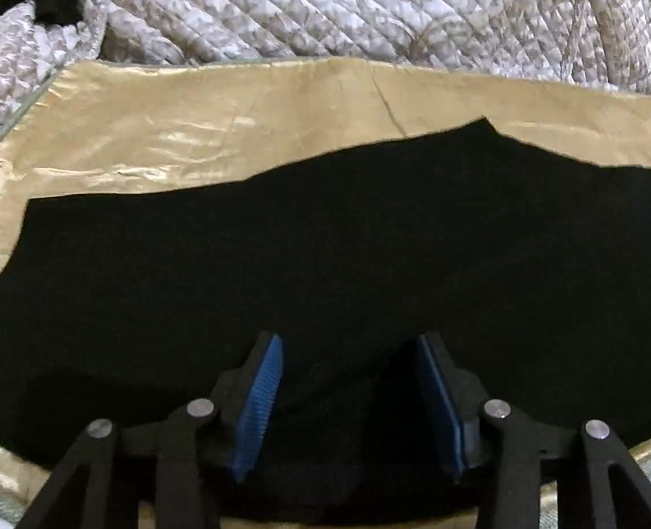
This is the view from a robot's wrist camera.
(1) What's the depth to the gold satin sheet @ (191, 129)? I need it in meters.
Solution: 0.274
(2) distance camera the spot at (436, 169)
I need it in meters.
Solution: 0.194
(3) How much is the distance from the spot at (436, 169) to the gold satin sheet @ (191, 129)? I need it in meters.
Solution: 0.207
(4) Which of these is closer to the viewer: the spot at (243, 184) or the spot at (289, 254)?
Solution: spot at (289, 254)
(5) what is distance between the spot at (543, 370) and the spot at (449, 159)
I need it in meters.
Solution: 0.138
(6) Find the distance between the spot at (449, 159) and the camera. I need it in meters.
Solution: 0.200
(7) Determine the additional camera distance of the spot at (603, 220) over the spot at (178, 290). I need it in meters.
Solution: 0.023
